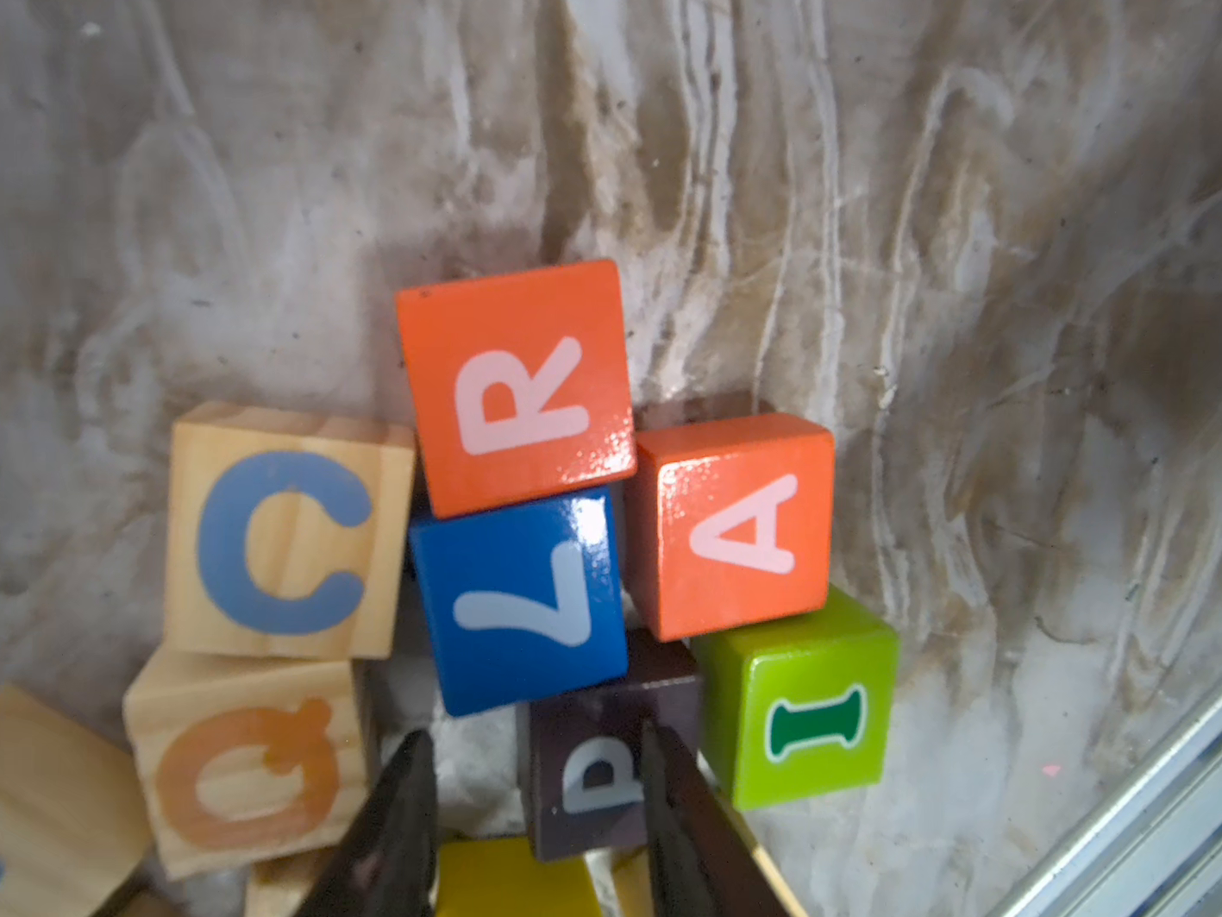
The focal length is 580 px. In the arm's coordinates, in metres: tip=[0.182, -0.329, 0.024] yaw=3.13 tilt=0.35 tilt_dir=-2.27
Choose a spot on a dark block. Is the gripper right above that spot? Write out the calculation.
Dark block: at (582, 726)
Spot straight below the gripper: (547, 758)
Error right in the picture ≈ 0.006 m
Error up in the picture ≈ 0.006 m
Picture right, in the arm's axes = (cos(yaw), sin(yaw)) = (cos(3.13), sin(3.13)) = (-1.000, 0.012)
Picture up, in the arm's axes = (-sin(yaw), cos(yaw)) = (-0.012, -1.000)
Move = error right * picture right + error up * picture up = 0.006 * (-1.000, 0.012) + 0.006 * (-0.012, -1.000) = (-0.006, -0.006) m
New position = tip + move = (0.182, -0.329) + (-0.006, -0.006) = (0.176, -0.335) m
Length of the move = sqrt((-0.006)^2 + (-0.006)^2) = 0.008 m
Lined up (within 0.02 m)? 0.008 < 0.02, so yes
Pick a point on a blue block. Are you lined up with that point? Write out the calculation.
Blue block: at (518, 568)
Spot straight below the gripper: (547, 758)
Error right in the picture ≈ -0.004 m
Error up in the picture ≈ 0.033 m
Picture right, in the arm's axes = (cos(yaw), sin(yaw)) = (cos(3.13), sin(3.13)) = (-1.000, 0.012)
Picture up, in the arm's axes = (-sin(yaw), cos(yaw)) = (-0.012, -1.000)
Move = error right * picture right + error up * picture up = -0.004 * (-1.000, 0.012) + 0.033 * (-0.012, -1.000) = (0.004, -0.033) m
New position = tip + move = (0.182, -0.329) + (0.004, -0.033) = (0.186, -0.362) m
Length of the move = sqrt(0.004^2 + (-0.033)^2) = 0.033 m
Lined up (within 0.02 m)? 0.033 >= 0.02, so no
